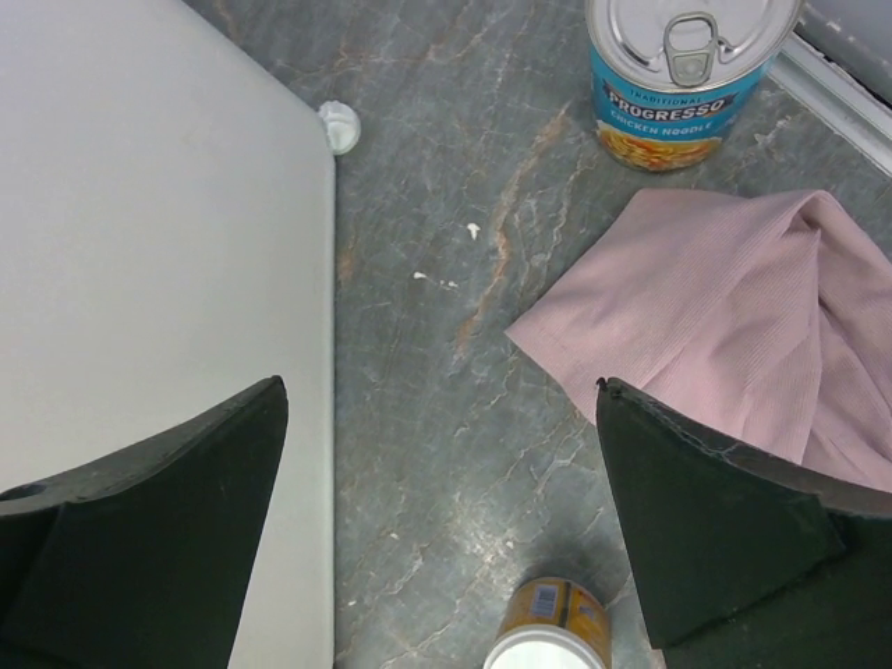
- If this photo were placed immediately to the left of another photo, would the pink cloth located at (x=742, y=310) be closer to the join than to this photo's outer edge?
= yes
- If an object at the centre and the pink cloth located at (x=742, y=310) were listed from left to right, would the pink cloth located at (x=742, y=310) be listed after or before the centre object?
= after
